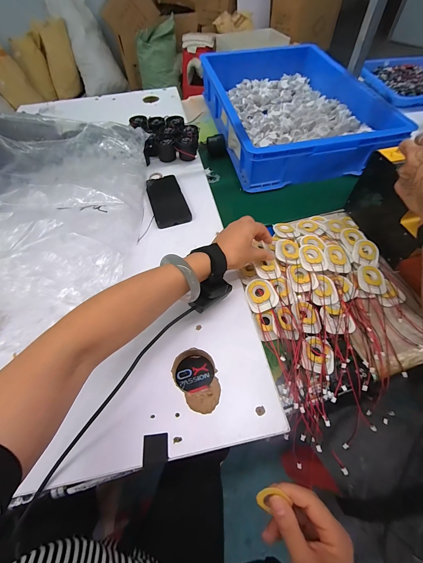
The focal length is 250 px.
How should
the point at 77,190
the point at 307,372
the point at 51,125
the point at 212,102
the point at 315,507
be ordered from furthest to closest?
the point at 212,102 → the point at 51,125 → the point at 77,190 → the point at 307,372 → the point at 315,507

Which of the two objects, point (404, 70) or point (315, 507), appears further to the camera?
point (404, 70)

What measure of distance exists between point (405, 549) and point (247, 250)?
513mm

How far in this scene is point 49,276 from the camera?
1.284 ft

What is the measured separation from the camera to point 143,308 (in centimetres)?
29.1

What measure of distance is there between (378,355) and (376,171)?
1.091ft

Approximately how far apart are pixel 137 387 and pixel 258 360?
0.177 m

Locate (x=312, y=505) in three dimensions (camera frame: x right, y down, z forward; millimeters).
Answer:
(106, 234, 270)

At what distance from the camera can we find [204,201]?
57.8cm

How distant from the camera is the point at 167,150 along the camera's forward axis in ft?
2.167

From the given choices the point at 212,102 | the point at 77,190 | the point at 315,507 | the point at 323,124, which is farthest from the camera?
the point at 212,102

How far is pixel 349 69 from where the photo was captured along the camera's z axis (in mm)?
768

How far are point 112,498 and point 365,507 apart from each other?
0.710 meters

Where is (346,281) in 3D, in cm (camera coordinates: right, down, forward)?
(24.4, 0.0, 46.0)

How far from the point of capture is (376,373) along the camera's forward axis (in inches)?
15.16

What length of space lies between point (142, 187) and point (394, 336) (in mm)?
574

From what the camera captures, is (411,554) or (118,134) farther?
(118,134)

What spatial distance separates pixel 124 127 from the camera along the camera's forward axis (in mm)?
604

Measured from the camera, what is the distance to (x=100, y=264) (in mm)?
416

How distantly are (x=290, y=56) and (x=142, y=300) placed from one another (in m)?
1.102

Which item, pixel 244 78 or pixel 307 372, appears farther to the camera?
pixel 244 78

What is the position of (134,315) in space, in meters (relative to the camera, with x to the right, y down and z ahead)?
(-0.086, 0.039, 0.285)

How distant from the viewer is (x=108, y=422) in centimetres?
33.4
